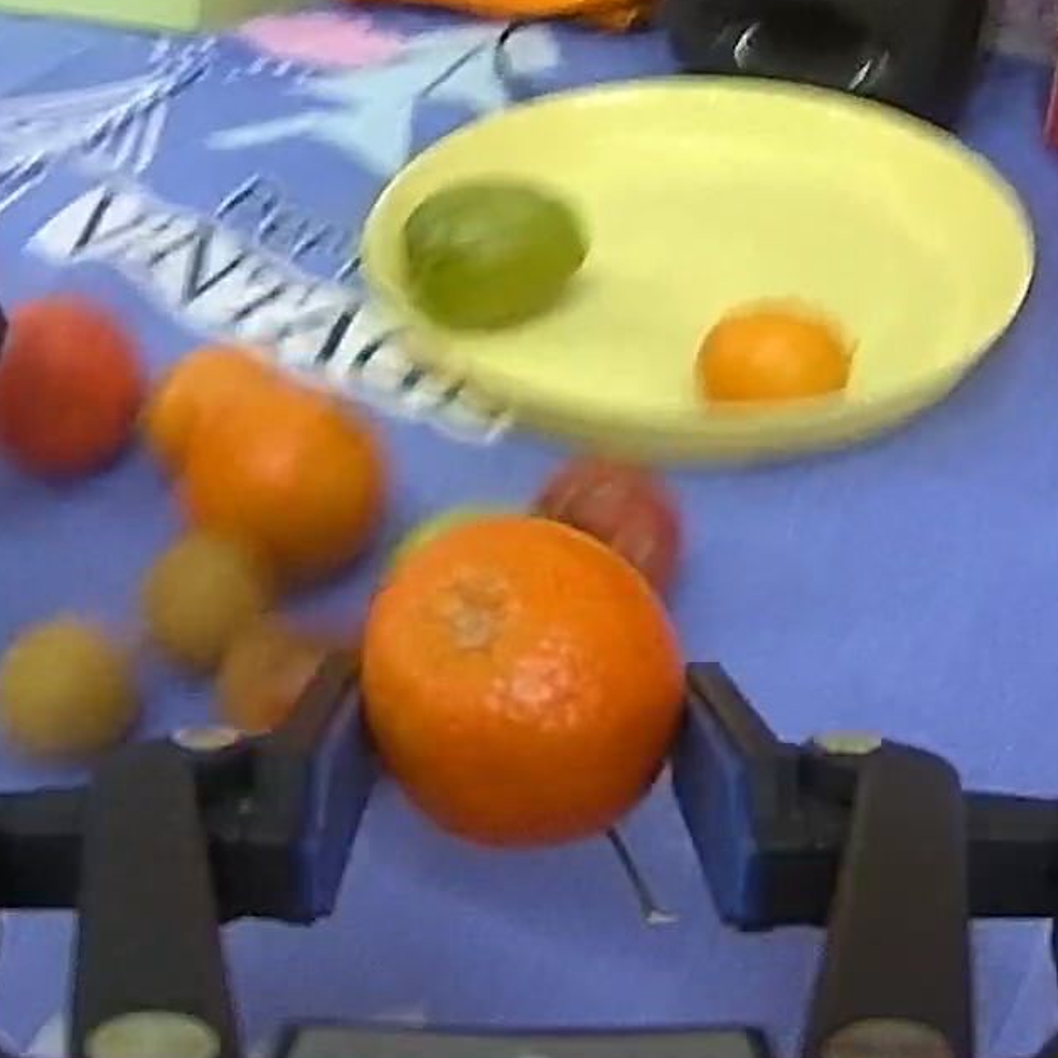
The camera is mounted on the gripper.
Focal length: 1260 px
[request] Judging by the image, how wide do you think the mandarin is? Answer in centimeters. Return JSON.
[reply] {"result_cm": 3.4}
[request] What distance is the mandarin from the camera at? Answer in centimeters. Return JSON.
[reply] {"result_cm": 12.0}
